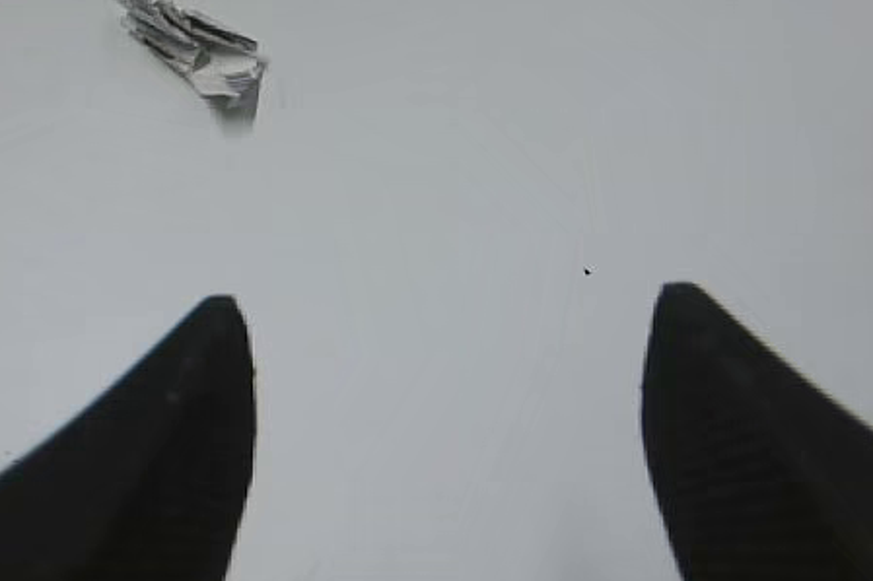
Fingertips to the waste paper at pixel (189,45): how far (metres)? Tell me briefly.
approx 0.347 m

